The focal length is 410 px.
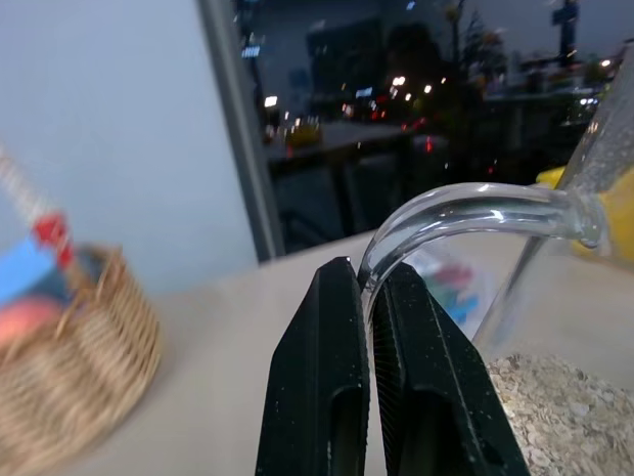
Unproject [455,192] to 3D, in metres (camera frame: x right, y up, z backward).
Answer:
(0.027, 0.009, -0.079)

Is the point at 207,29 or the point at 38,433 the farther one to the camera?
the point at 207,29

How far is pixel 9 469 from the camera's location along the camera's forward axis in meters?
0.23

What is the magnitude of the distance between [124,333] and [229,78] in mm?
450

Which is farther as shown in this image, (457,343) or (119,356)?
(119,356)

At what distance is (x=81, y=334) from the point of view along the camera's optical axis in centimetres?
26.7

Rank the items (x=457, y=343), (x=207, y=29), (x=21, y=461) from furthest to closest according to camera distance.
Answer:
(x=207, y=29), (x=21, y=461), (x=457, y=343)

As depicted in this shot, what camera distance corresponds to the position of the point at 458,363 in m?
0.06

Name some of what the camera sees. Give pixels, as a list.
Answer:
- pale flakes (564, 414)

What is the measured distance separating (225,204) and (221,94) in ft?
0.57

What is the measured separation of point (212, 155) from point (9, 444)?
19.55 inches

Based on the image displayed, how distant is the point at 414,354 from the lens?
6.4cm

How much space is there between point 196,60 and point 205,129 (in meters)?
0.10

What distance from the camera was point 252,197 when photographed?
27.19 inches

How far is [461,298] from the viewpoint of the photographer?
0.31 m

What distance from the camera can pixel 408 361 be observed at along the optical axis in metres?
0.06

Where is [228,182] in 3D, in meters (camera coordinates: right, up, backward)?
(-0.147, 0.092, -0.676)

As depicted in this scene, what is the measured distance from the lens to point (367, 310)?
0.08 meters
